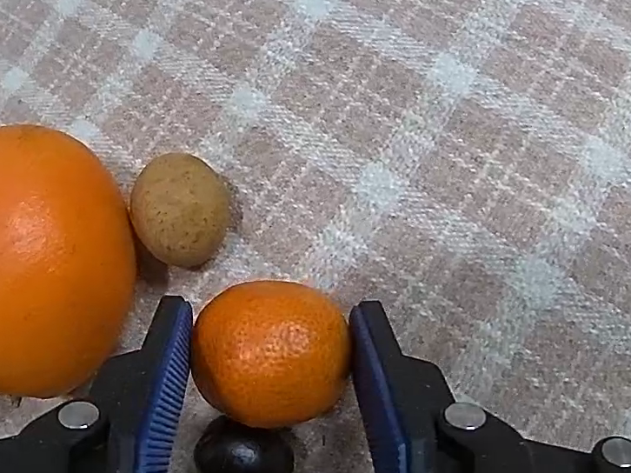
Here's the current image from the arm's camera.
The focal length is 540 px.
Should I advise someone starting from the larger brown fruit @ 177,207 to search to the left in the image for the large orange @ 23,256?
Answer:
yes
If this image were rotated a full 360 degrees, on which side of the large orange @ 23,256 would the mandarin @ 272,354 be, left or right?
Answer:
right
If each had a box made to fit it snugly and you swapped their boxes, which would rattle around loosely, the large orange @ 23,256 or the larger brown fruit @ 177,207?
Answer:
the larger brown fruit
If a vertical crop line were drawn between the mandarin @ 272,354 and the larger brown fruit @ 177,207, which side, left or right, should you keep to retain the mandarin @ 272,354?
Answer:
right
Which is more likely to get stuck when fed through a small hole, the larger brown fruit @ 177,207 or the large orange @ 23,256?
Answer:
the large orange
